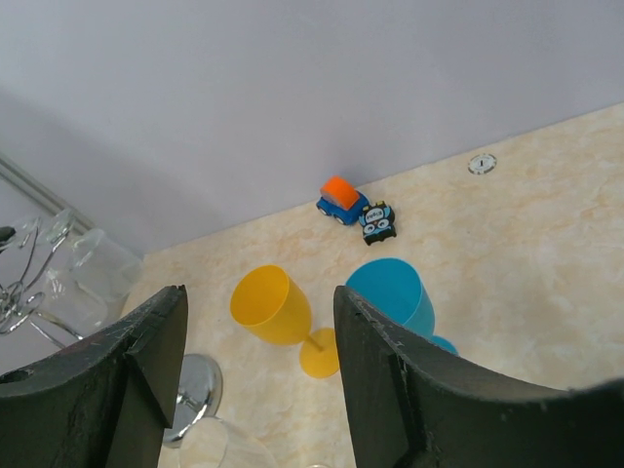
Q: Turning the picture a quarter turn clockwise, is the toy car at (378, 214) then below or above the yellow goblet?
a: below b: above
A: a
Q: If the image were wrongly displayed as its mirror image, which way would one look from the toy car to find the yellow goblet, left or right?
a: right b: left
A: a
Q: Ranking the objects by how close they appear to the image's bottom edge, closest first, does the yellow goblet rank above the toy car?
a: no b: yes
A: b
